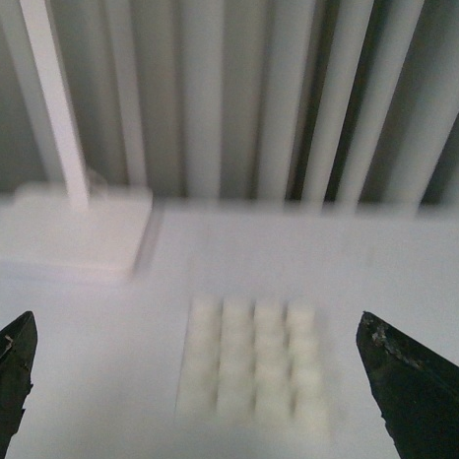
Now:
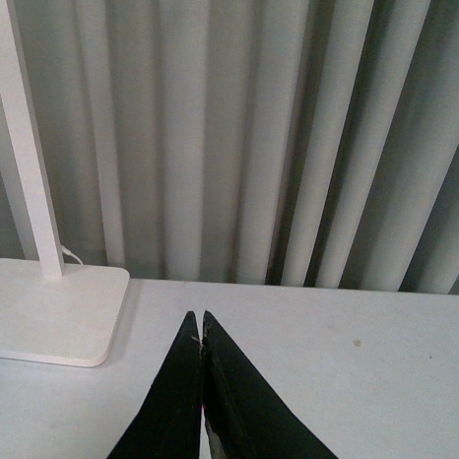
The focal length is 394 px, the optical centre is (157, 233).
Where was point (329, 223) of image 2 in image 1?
[376, 28]
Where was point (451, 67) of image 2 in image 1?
out of view
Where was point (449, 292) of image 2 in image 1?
out of view
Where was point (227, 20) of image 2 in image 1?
out of view
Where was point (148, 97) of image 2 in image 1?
out of view
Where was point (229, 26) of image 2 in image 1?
out of view
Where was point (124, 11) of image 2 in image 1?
out of view
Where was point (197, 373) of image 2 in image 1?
on the gripper
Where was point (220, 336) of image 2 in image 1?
on the gripper
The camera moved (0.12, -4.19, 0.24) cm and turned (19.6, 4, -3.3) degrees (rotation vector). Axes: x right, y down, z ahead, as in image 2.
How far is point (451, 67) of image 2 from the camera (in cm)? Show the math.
Same point in image 1: out of view, so can't triangulate
Estimated depth ≈ 37.6 cm
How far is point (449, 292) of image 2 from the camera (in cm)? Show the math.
Same point in image 1: out of view, so can't triangulate
Estimated depth ≈ 53.6 cm
